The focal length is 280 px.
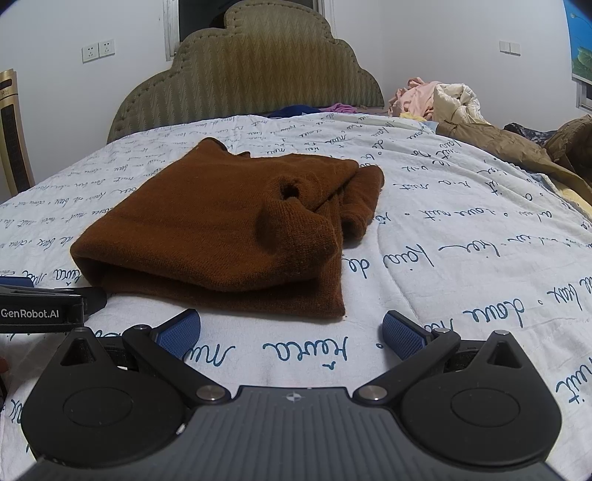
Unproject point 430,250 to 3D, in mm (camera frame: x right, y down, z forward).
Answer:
(104, 1, 189)

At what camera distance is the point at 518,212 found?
9.16 inches

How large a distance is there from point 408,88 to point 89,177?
1247mm

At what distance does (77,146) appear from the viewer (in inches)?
37.68

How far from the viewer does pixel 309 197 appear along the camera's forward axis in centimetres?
18.2

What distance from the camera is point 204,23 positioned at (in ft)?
3.679

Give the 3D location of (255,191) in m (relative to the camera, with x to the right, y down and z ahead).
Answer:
(-0.031, -0.047, 0.225)

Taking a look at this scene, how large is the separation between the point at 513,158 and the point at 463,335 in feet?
1.414

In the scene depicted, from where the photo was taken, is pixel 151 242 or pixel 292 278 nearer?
pixel 292 278

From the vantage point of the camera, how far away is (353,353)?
124 millimetres

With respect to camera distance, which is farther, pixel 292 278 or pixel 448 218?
pixel 448 218

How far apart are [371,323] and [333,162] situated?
0.530 ft

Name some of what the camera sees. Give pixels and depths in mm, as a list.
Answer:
- folded rust-brown knitted sweater (221, 225): 189 mm
- olive padded headboard (244, 74): 1301 mm

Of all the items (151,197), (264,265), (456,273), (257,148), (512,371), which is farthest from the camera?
(257,148)

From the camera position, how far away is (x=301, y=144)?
49.2 cm

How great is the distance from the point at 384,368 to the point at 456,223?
168 mm

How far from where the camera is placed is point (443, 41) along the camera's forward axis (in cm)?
143.3

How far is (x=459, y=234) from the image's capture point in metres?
0.203
